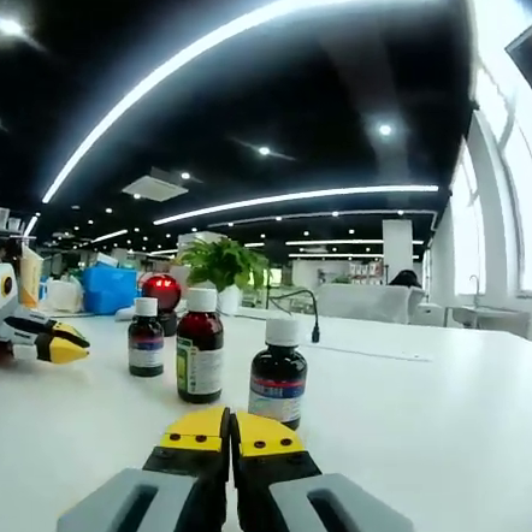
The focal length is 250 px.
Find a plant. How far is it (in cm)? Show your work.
Location: (223, 262)
Opposite edges: (191, 266), (266, 262)
Size in the image = √((266 - 191)² + (266 - 262)²) = 75 px
Physical size ≈ 30.3 cm
Depth = focal length × physical size / size in the image = 250 × 30.3 / 75 = 101.0 cm
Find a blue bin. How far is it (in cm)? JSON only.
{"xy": [111, 287], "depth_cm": 72.6}
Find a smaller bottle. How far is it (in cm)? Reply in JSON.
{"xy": [146, 331], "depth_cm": 29.2}
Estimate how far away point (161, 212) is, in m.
5.314
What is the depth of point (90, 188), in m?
4.263
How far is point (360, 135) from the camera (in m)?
2.482
